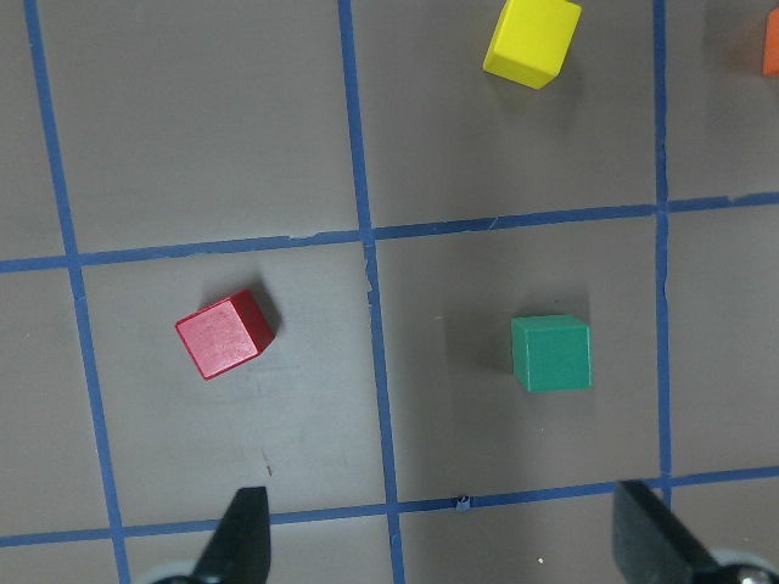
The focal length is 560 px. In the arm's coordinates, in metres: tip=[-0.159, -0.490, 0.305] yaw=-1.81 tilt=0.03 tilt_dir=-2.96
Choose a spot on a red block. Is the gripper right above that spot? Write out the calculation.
Red block: pixel (228, 333)
Going straight down, the gripper lands at: (403, 312)
Gap right in the picture ≈ -0.133 m
Gap up in the picture ≈ -0.006 m
Picture right, in the arm's axes = (cos(yaw), sin(yaw)) = (cos(-1.81), sin(-1.81)) = (-0.237, -0.972)
Picture up, in the arm's axes = (-sin(yaw), cos(yaw)) = (0.972, -0.237)
Move = gap right × picture right + gap up × picture up = -0.133 × (-0.237, -0.972) + (-0.006) × (0.972, -0.237) = (0.026, 0.131) m
New position = tip + move = (-0.159, -0.490) + (0.026, 0.131) = (-0.133, -0.359) m
Distance to move = √(0.026² + 0.131²) = 0.134 m
Lined up (within 0.02 m)? 0.134 ≥ 0.02, so no
